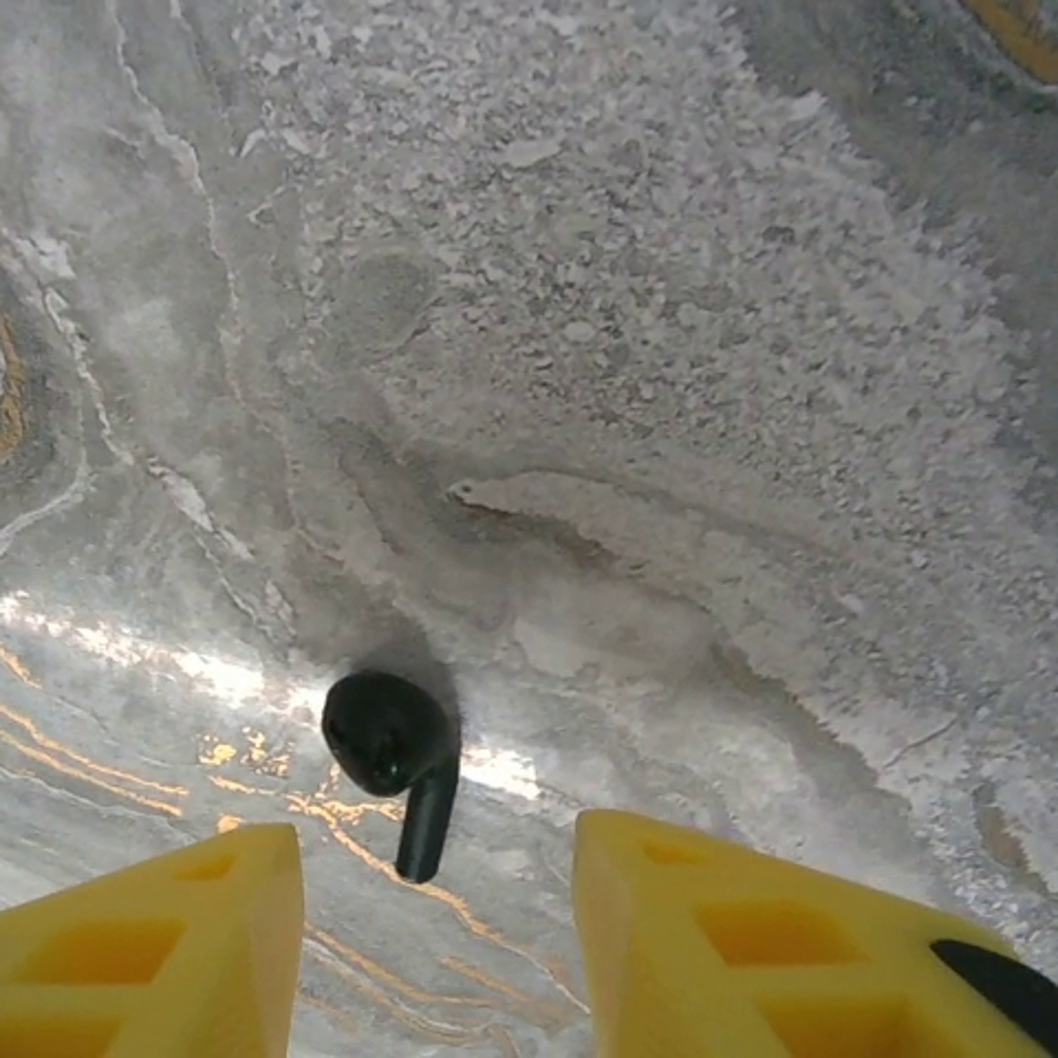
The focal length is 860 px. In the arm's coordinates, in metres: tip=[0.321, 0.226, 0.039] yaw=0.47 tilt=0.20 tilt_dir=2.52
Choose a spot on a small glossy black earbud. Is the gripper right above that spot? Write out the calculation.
Small glossy black earbud: at (391, 737)
Spot straight below the gripper: (449, 754)
Error right in the picture ≈ -0.008 m
Error up in the picture ≈ 0.005 m
Picture right, in the arm's axes = (cos(yaw), sin(yaw)) = (cos(0.47), sin(0.47)) = (0.892, 0.453)
Picture up, in the arm's axes = (-sin(yaw), cos(yaw)) = (-0.453, 0.892)
Move = error right × picture right + error up × picture up = -0.008 × (0.892, 0.453) + 0.005 × (-0.453, 0.892) = (-0.009, 0.001) m
Goal = tip + move = (0.321, 0.226) + (-0.009, 0.001) = (0.312, 0.227) m
Length of the move = √((-0.009)² + 0.001²) = 0.009 m
Lined up (within 0.02 m)? 0.009 < 0.02, so yes
